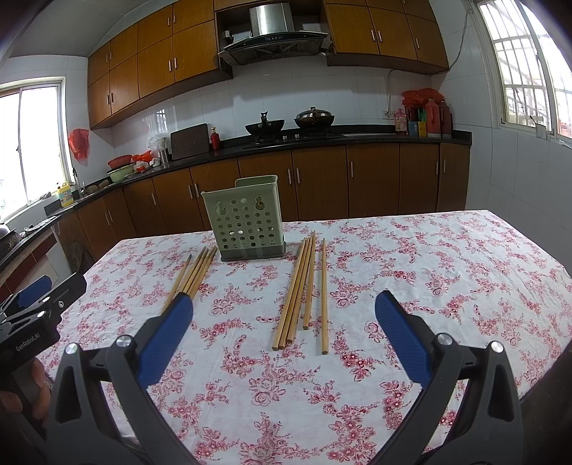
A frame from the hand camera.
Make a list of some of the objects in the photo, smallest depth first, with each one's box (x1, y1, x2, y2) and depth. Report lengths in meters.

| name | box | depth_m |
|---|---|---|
| wooden chopstick | [278, 238, 310, 349] | 0.234 |
| wooden chopstick | [286, 235, 314, 343] | 0.246 |
| wooden chopstick | [189, 246, 217, 299] | 0.371 |
| green plastic utensil holder | [201, 175, 286, 261] | 0.383 |
| red bottle | [425, 98, 441, 137] | 1.327 |
| red bottle | [439, 101, 452, 138] | 1.336 |
| red plastic bag | [402, 88, 445, 105] | 1.432 |
| cooking pot with lid | [295, 107, 335, 130] | 1.484 |
| black wok | [245, 112, 285, 138] | 1.508 |
| red bottle | [210, 127, 221, 151] | 1.847 |
| red plastic bag | [132, 150, 153, 163] | 1.888 |

